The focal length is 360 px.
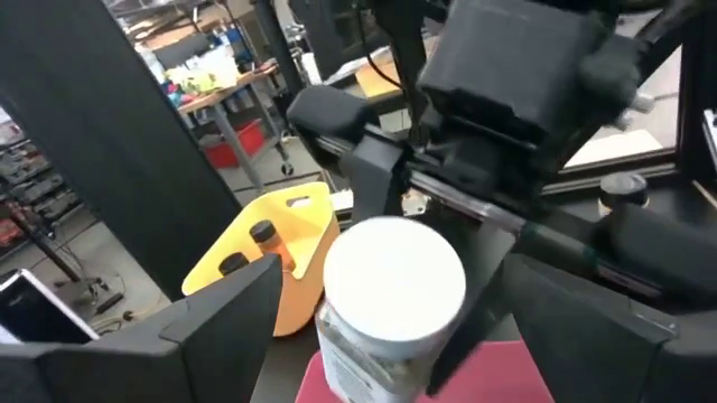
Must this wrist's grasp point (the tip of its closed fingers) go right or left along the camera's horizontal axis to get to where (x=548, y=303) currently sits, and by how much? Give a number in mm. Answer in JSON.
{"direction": "right", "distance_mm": 34}

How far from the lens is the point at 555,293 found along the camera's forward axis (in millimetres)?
82

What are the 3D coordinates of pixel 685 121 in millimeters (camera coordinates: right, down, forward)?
(440, -113, 488)

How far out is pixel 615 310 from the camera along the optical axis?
69mm

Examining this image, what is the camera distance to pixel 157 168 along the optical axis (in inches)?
63.58

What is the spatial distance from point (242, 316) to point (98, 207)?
5.578ft

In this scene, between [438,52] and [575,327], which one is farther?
[438,52]

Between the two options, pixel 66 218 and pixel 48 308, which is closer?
pixel 48 308

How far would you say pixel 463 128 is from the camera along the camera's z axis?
0.498 ft

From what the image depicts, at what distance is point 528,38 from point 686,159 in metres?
0.578

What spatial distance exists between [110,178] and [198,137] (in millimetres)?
1866

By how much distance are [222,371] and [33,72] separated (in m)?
1.744

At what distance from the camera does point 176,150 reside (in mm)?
1687

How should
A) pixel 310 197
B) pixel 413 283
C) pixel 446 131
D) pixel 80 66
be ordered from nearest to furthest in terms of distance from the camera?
pixel 413 283 < pixel 446 131 < pixel 310 197 < pixel 80 66

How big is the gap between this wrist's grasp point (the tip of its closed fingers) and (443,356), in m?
0.056

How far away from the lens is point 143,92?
5.173 ft

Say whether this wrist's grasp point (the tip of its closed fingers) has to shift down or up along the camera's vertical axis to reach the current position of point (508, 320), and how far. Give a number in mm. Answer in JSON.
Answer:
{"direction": "down", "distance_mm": 121}

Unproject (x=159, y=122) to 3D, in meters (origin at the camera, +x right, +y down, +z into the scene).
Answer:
(-0.911, -0.371, 1.626)

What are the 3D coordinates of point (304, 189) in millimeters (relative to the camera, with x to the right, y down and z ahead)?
(-112, -29, 707)

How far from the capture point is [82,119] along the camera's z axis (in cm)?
139.4

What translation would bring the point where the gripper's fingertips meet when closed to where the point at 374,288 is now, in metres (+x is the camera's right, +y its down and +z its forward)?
(-0.006, 0.006, -0.001)

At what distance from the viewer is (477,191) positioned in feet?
0.515

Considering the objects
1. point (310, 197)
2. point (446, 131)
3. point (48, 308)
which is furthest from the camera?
point (48, 308)

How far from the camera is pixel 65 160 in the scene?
1.353 m

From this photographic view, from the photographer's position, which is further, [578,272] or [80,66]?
[80,66]

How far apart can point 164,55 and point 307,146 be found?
11.218ft

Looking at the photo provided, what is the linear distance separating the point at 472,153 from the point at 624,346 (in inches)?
3.91
